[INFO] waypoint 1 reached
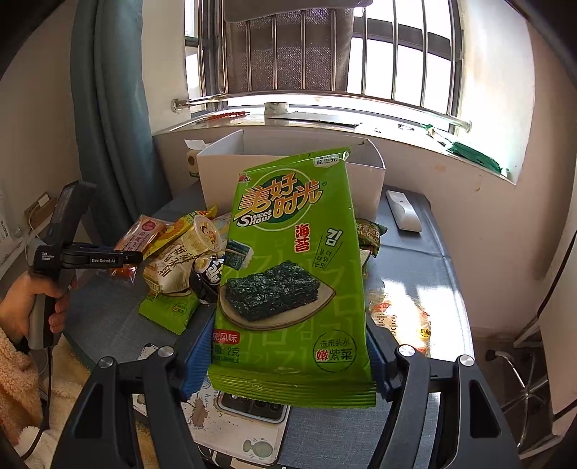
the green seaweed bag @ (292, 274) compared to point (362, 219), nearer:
The green seaweed bag @ (292, 274).
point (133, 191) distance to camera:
0.613 m.
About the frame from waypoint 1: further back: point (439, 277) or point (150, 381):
Point (439, 277).
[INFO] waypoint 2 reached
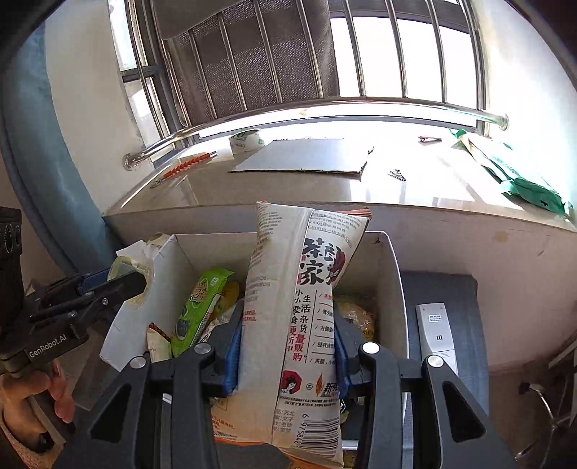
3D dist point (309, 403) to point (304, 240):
0.076 m.
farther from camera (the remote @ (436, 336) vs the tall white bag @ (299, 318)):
The remote.
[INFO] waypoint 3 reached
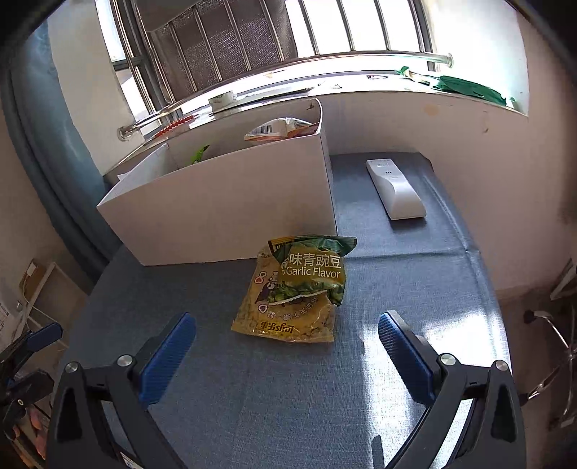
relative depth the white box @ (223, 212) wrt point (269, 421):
0.073 m.
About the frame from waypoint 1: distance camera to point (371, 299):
0.237 m.
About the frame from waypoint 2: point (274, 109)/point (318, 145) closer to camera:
Point (318, 145).
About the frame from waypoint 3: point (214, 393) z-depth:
0.147 m.
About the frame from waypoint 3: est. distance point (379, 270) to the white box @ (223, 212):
0.153 m.
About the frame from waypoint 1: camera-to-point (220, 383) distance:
0.086 m.
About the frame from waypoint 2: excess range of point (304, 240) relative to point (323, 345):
0.027 m.
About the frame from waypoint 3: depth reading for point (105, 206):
0.206 m.
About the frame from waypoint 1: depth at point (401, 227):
0.349 m.
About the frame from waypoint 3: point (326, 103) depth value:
0.319 m.
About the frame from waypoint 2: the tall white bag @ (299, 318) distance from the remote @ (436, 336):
0.234 m.
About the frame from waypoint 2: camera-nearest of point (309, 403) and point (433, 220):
Point (309, 403).
